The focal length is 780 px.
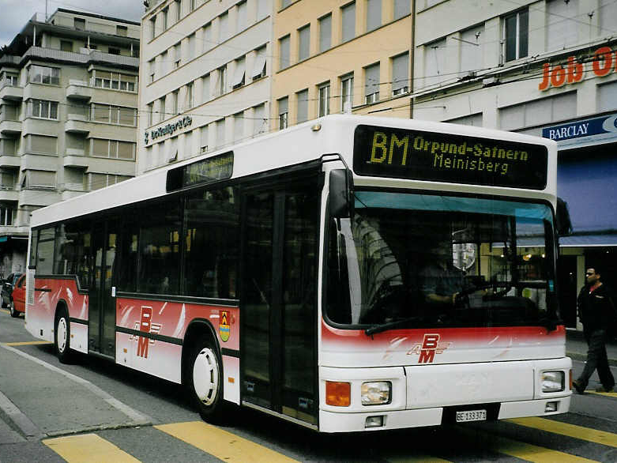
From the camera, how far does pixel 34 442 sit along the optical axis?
735cm

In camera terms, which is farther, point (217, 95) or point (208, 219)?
point (217, 95)

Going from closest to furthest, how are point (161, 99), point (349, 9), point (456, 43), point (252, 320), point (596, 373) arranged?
point (252, 320) → point (596, 373) → point (456, 43) → point (349, 9) → point (161, 99)

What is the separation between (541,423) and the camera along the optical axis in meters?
8.62

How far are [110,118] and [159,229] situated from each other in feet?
207

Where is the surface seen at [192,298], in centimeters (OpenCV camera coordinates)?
(-133, 77, 892)

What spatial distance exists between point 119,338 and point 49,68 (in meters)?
64.5

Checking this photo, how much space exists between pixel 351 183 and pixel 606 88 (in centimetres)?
1725

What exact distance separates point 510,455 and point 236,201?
11.9 feet

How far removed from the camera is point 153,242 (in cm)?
1026

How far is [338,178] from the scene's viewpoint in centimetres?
605

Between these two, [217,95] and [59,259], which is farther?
[217,95]

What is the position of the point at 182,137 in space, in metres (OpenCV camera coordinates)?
(-7.89, -5.88, 48.79)

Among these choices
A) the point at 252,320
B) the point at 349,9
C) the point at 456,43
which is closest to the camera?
the point at 252,320

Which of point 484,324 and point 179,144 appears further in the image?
point 179,144

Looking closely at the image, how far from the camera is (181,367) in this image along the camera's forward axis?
9063mm

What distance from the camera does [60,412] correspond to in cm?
856

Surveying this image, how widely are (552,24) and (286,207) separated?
60.6 ft

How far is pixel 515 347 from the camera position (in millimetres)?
6773

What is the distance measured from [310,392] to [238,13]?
126ft

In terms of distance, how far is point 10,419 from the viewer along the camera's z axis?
8.18m

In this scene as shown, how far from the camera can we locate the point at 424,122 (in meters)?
6.89

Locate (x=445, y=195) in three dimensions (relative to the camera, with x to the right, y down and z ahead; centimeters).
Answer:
(119, -31, 673)
